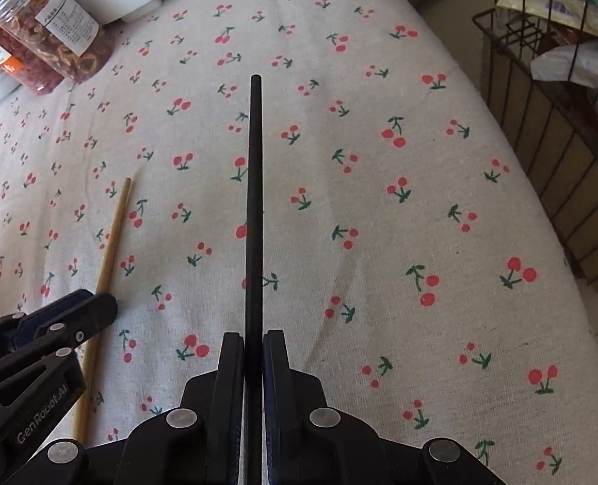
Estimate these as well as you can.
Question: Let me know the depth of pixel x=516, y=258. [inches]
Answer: 5.6 inches.

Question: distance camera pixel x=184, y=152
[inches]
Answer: 8.4 inches.

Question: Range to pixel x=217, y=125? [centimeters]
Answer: 21.4 centimeters.

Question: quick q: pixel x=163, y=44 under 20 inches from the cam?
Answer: Yep.

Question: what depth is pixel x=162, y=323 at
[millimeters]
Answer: 181 millimeters.

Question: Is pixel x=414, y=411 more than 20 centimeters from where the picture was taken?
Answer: Nope.

